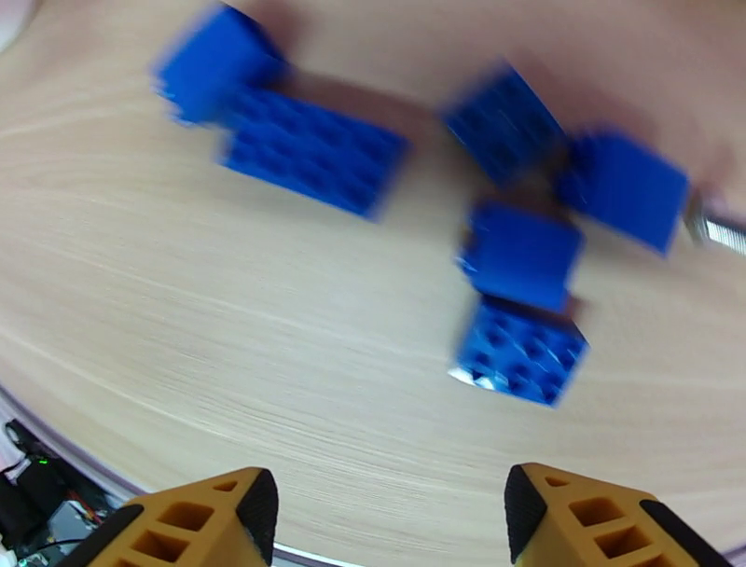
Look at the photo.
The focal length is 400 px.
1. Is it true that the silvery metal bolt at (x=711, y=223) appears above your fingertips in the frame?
Yes.
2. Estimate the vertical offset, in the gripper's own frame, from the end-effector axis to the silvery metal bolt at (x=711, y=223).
For the arm to point straight at the silvery metal bolt at (x=711, y=223), its up/down shift in the gripper's frame is 5.8 centimeters up.
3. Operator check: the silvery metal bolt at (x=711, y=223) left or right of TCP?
Should be right.
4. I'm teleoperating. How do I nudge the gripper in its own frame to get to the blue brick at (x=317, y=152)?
The blue brick at (x=317, y=152) is 2.5 centimeters left, 7.0 centimeters up and 7.6 centimeters forward.
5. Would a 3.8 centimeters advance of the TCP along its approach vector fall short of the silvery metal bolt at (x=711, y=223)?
Yes.
